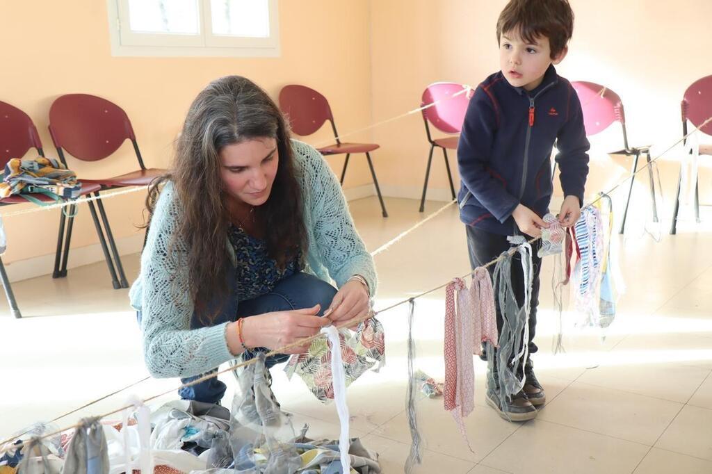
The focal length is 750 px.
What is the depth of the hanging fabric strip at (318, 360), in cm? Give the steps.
Opposite edges: (287, 377), (378, 319)
True span ≈ 27.3 cm
Span in the image = √((378 - 287)² + (377 - 319)²) = 108 px
Distance = focal length × true span / span in the image = 750 × 27.3 / 108 = 189.6 cm
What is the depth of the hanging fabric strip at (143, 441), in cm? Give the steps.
Opposite edges: (140, 399), (148, 473)
True span ≈ 12.0 cm
Span in the image = √((148 - 140)² + (473 - 399)²) = 74 px
Distance = focal length × true span / span in the image = 750 × 12.0 / 74 = 121.6 cm
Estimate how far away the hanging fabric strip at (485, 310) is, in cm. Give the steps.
Opposite edges: (479, 267), (484, 347)
True span ≈ 19.6 cm
Span in the image = √((484 - 479)² + (347 - 267)²) = 80 px
Distance = focal length × true span / span in the image = 750 × 19.6 / 80 = 183.8 cm
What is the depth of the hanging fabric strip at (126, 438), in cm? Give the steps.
Opposite edges: (127, 403), (126, 473)
True span ≈ 11.4 cm
Span in the image = √((127 - 126)² + (473 - 403)²) = 70 px
Distance = focal length × true span / span in the image = 750 × 11.4 / 70 = 122.1 cm
